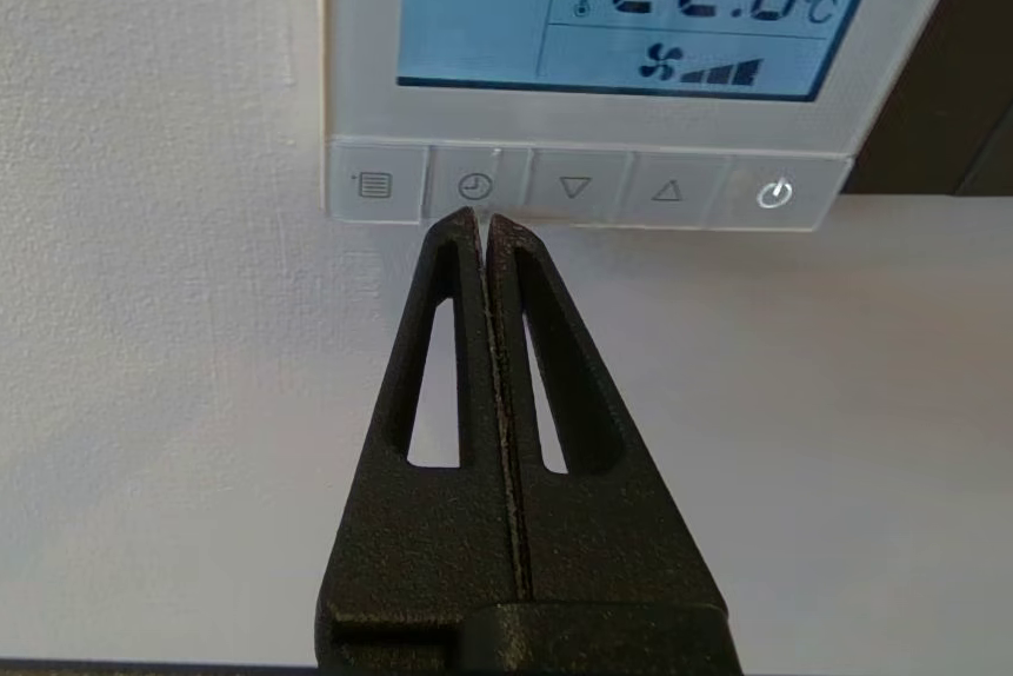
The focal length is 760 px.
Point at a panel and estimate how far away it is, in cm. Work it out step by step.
Pixel: (607, 123)
Edges: (325, 30), (921, 30)
Apparent span = 921 - 325 = 596 px
Real span ≈ 8.6 cm
Depth = focal length × real span / apparent span = 760 × 8.6 / 596 = 11.0 cm
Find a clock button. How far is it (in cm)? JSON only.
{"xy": [474, 186], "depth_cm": 11.9}
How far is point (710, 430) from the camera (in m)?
0.192
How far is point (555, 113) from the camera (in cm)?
11.4
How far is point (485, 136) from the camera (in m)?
0.115
